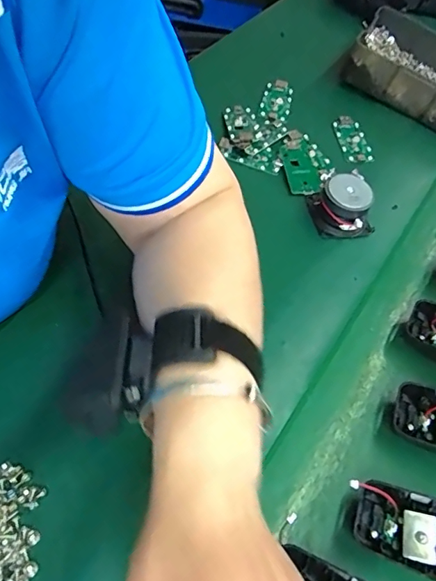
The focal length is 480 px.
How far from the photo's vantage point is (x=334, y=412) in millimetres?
348

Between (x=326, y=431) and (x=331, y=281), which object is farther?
(x=331, y=281)

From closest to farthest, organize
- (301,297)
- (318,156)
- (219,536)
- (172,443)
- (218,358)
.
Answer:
(219,536), (172,443), (218,358), (301,297), (318,156)

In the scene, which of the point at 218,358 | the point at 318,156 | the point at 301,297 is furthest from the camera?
the point at 318,156

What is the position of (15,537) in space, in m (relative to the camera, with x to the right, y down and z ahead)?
(-0.113, 0.138, 0.266)

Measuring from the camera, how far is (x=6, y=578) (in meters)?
0.256

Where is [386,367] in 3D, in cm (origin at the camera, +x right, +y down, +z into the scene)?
(13.5, 6.2, 38.0)

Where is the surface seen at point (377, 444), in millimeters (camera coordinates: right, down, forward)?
(117, 113, 348)

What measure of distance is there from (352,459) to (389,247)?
0.203m

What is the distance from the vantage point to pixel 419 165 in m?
0.510

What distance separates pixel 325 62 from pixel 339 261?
335 mm

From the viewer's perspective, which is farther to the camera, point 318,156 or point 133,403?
point 318,156

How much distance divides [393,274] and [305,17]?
42.5cm

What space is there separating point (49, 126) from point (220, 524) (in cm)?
19.2

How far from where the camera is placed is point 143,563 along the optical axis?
0.177 m

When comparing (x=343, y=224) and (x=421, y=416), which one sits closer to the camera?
(x=421, y=416)

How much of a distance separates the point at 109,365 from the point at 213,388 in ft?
0.443

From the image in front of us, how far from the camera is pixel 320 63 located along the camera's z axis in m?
0.610

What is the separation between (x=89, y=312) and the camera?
347 millimetres

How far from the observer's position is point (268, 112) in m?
0.505

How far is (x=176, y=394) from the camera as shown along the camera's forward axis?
0.726 ft

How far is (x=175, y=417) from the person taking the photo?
0.213 metres

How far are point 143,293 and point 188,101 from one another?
4.63 inches
